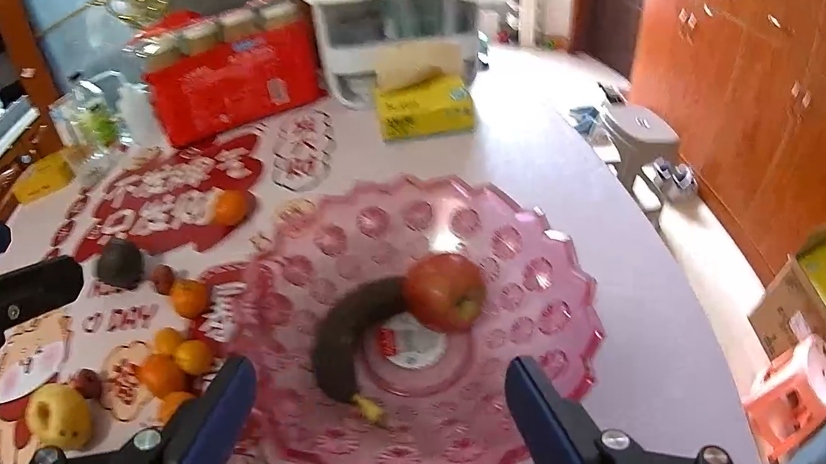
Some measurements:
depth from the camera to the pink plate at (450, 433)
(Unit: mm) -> The pink plate at (450, 433) sits about 241 mm away.
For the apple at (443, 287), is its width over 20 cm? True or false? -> False
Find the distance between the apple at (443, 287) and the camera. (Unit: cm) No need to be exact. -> Looks like 29 cm.
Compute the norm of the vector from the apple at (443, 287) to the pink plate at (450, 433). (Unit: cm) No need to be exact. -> Best guess: 11 cm.
